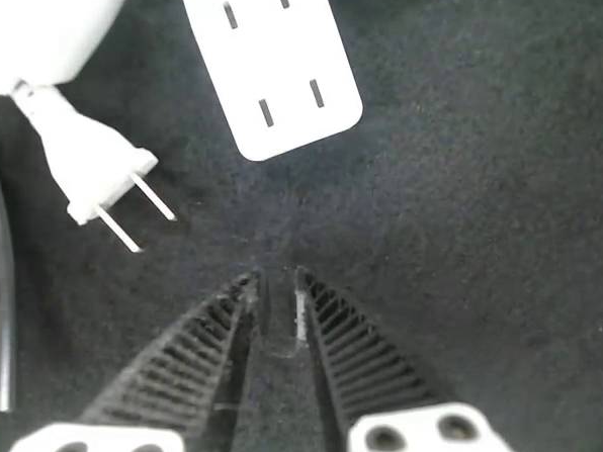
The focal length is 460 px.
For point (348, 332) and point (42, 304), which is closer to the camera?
point (348, 332)

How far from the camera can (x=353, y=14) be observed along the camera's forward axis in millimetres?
115

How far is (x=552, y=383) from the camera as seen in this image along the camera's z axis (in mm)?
145

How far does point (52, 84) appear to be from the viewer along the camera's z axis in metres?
0.110

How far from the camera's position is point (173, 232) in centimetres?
13.0

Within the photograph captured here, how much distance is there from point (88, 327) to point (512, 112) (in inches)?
5.28

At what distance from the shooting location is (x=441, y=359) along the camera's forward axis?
0.466 feet

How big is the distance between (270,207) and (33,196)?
0.211ft

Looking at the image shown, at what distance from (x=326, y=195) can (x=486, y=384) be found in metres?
0.079

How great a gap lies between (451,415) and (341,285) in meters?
0.060

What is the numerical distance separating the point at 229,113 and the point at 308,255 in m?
0.046

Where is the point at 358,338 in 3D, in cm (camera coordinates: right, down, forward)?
(1.3, 2.5, 10.2)

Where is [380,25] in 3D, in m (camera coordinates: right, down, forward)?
(0.020, -0.051, 0.116)

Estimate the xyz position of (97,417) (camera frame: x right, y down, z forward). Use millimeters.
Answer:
(-36, 34, 81)

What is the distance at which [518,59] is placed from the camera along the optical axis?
11.9 cm

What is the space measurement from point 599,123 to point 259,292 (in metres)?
0.102

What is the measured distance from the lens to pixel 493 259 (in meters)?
0.134

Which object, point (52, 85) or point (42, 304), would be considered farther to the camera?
point (42, 304)

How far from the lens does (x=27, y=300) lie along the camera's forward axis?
0.440 feet

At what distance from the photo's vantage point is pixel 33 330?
0.448ft
